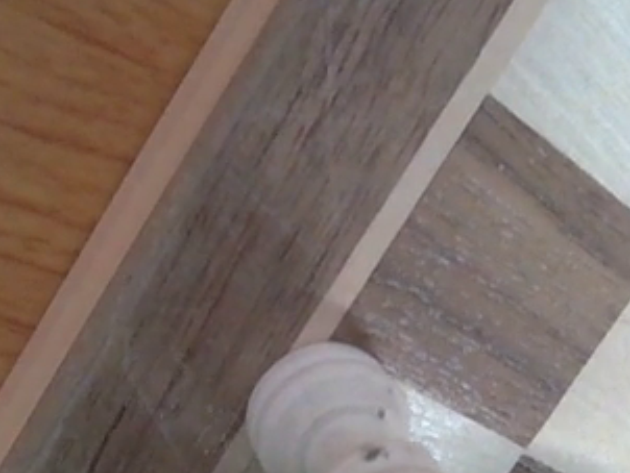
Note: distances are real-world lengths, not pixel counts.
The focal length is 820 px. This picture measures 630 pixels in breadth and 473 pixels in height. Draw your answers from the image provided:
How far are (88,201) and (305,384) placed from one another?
0.04 m

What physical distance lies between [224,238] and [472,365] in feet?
0.10

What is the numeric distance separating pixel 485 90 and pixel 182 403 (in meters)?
0.04

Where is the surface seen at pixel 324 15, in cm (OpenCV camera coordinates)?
(0.1, -2.0, 7.6)

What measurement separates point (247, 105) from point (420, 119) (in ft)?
0.06

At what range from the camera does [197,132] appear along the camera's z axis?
0.08 metres

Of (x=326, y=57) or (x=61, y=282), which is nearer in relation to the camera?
(x=326, y=57)

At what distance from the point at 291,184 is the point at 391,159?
0.034 feet

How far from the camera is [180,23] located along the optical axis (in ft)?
0.32

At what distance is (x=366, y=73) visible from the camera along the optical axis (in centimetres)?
7.8

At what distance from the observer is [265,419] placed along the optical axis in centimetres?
7.9

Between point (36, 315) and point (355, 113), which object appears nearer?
point (355, 113)

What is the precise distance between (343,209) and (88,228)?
0.115 ft

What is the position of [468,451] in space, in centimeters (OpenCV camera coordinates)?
(1.8, 2.5, 9.3)

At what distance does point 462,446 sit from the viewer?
92 mm

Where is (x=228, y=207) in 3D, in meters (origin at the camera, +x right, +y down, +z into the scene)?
(-0.008, -0.003, 0.077)

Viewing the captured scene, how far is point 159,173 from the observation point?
84 mm

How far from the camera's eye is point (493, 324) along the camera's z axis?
0.293 ft

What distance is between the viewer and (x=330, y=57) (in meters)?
0.08

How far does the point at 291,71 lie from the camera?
0.08m
